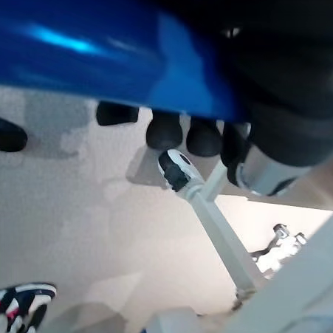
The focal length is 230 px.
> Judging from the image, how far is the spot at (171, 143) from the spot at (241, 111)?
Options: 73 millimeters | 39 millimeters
39 millimeters
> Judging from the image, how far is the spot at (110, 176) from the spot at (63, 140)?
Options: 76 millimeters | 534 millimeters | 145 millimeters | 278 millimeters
145 millimeters
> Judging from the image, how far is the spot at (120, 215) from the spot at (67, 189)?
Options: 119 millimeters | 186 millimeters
186 millimeters
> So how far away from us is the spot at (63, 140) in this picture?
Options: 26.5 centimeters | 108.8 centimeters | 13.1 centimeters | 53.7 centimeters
53.7 centimeters
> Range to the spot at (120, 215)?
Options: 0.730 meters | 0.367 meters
0.730 meters
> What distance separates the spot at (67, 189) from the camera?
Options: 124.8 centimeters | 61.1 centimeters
61.1 centimeters
